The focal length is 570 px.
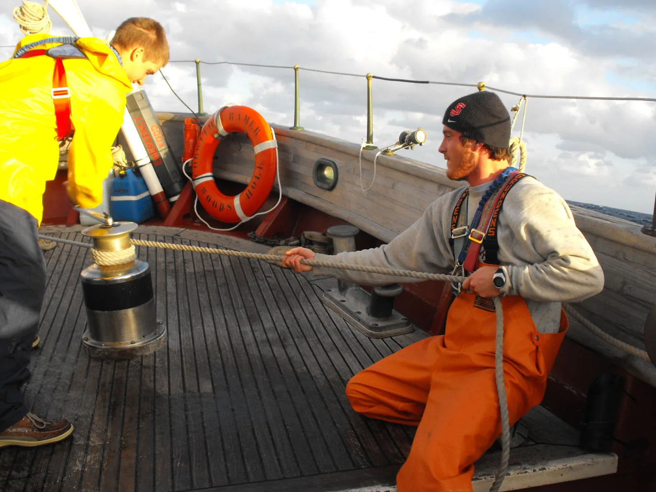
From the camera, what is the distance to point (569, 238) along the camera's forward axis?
5.89 ft

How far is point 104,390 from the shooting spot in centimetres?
251

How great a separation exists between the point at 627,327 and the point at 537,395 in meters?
0.50

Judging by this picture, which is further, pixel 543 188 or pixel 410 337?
pixel 410 337

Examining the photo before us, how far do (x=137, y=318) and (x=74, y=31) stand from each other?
477 cm

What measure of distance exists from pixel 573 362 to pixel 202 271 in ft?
8.50

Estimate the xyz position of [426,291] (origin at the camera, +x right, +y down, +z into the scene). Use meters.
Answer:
(0.61, 0.28, 3.54)

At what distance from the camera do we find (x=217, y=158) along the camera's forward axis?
242 inches

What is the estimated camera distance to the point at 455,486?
166 centimetres

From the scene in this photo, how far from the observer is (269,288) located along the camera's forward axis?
3.80m

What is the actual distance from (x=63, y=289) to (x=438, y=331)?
2.42m

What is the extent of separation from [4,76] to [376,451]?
6.15ft

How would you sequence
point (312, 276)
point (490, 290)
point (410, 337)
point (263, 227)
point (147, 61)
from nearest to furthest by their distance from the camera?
1. point (490, 290)
2. point (147, 61)
3. point (410, 337)
4. point (312, 276)
5. point (263, 227)

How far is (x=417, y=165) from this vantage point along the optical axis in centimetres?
369

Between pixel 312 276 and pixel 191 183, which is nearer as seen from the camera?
pixel 312 276

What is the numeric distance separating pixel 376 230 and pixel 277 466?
7.38 feet

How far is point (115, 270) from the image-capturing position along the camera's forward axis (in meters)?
2.73

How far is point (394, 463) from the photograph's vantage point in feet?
6.74

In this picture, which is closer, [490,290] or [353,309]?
[490,290]

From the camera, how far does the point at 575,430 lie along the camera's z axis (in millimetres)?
2294

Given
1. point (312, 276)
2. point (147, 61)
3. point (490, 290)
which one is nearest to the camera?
point (490, 290)

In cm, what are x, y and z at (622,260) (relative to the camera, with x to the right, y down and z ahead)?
(110, 6, 216)

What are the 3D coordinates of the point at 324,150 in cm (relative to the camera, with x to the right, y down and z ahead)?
(-3, -80, 474)
